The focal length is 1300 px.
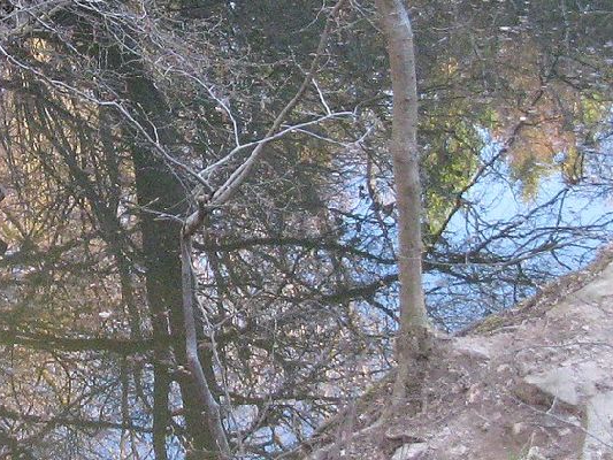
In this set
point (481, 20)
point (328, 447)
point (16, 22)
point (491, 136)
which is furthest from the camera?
point (481, 20)

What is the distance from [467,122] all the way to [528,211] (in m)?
1.96

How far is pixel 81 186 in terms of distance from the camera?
1275 centimetres

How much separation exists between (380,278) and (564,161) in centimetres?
378

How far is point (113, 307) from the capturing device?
35.4 feet

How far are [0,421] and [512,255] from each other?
477 centimetres

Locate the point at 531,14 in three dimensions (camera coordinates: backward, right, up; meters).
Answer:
(-17.67, 2.86, 2.80)

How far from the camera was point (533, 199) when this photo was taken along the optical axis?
1308 cm

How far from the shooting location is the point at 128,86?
13.7m

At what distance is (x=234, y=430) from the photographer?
8.21 m

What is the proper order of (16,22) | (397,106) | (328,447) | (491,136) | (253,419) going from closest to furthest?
(397,106), (328,447), (253,419), (16,22), (491,136)

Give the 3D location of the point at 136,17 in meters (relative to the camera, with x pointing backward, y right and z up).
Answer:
(-11.18, -1.47, 1.83)

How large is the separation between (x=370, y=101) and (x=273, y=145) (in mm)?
1595

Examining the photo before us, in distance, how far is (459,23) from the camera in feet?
53.2

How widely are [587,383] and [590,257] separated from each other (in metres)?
4.97

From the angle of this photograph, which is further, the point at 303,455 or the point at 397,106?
the point at 303,455

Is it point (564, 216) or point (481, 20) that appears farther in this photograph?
point (481, 20)

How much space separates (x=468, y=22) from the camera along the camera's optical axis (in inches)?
647

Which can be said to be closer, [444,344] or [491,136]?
[444,344]

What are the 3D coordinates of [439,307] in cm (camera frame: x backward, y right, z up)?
(-1030, 99, -59)

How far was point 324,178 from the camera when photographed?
1269 cm

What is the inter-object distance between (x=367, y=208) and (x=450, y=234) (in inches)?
30.2

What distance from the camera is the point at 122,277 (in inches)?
442
